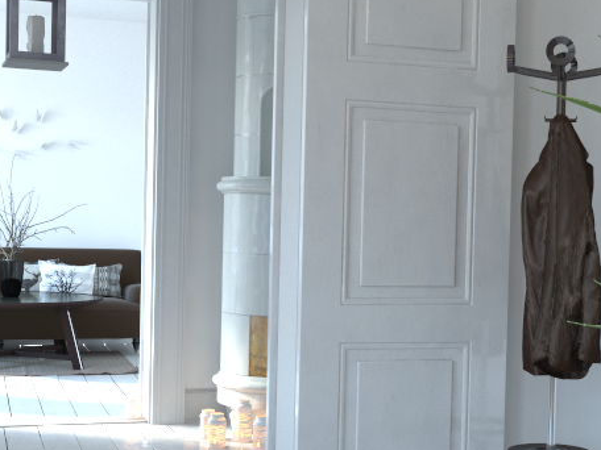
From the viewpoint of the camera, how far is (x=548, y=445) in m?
3.35

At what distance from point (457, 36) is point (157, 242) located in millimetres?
3180

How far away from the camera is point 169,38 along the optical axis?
638cm

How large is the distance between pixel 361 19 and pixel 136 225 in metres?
7.12

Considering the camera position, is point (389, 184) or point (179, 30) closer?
point (389, 184)

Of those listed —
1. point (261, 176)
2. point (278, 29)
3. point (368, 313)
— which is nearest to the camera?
point (368, 313)

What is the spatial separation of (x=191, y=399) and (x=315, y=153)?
3333mm

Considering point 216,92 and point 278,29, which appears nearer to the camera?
point 278,29

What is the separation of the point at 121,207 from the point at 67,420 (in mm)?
4130

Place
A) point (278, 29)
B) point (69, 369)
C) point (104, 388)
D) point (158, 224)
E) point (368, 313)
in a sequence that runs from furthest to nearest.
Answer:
point (69, 369) → point (104, 388) → point (158, 224) → point (278, 29) → point (368, 313)

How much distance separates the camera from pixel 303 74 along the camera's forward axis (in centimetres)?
343

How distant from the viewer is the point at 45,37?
463cm

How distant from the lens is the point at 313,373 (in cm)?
342

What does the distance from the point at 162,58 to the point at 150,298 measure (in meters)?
1.29

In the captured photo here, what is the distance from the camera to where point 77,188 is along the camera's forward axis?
33.6 feet

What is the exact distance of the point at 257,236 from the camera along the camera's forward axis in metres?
6.02

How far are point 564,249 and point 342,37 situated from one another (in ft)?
2.95

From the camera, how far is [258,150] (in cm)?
607

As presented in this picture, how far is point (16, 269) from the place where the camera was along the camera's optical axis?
346 inches

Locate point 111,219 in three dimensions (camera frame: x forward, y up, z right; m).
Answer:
(10.32, 0.05, -1.63)

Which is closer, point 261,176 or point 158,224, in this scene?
point 261,176

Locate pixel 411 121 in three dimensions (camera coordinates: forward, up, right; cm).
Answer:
(350, 31, 34)

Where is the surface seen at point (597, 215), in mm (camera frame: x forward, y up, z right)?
(3762, 33, 971)
